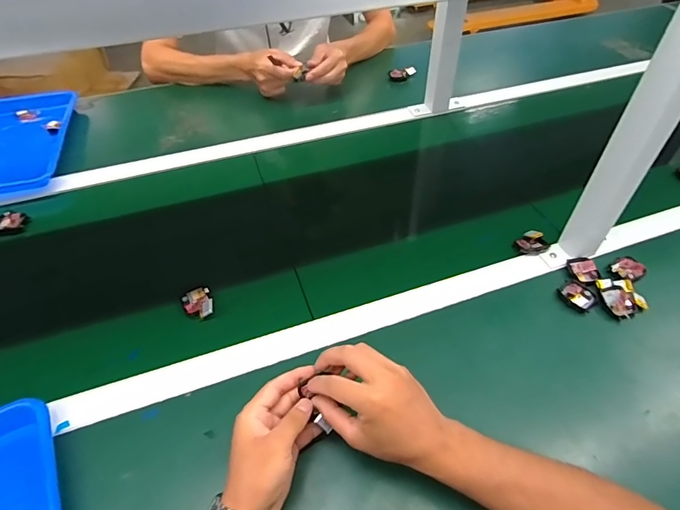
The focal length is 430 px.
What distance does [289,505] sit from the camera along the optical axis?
1.388ft

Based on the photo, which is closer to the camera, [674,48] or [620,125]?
[674,48]

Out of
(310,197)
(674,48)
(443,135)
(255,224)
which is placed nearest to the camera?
(674,48)

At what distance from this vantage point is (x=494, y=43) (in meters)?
1.26

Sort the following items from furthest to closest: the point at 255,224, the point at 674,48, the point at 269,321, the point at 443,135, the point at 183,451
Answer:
the point at 443,135 → the point at 255,224 → the point at 269,321 → the point at 183,451 → the point at 674,48

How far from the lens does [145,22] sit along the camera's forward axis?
0.29 m

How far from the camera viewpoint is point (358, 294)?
0.81 meters

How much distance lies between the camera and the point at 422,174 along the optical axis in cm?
99.3

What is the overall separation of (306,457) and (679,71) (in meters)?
0.53

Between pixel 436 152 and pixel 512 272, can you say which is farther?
pixel 436 152

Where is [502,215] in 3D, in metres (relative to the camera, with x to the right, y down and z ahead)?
(0.270, -0.067, 0.703)

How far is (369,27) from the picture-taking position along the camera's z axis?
3.336 ft

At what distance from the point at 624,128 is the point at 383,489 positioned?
47.2cm

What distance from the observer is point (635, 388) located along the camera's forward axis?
0.48m

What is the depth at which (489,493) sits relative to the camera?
366mm

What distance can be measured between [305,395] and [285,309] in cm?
16.4

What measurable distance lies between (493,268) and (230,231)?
1.253 ft

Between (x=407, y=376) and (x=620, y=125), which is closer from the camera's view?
(x=407, y=376)

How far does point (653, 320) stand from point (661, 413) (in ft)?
0.40

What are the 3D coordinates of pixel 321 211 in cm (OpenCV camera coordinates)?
(-5.2, -13.0, 127.8)

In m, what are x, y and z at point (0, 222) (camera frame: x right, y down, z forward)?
(-0.510, -0.050, 0.670)

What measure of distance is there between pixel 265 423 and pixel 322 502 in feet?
0.32

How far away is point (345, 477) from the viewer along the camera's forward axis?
0.43m
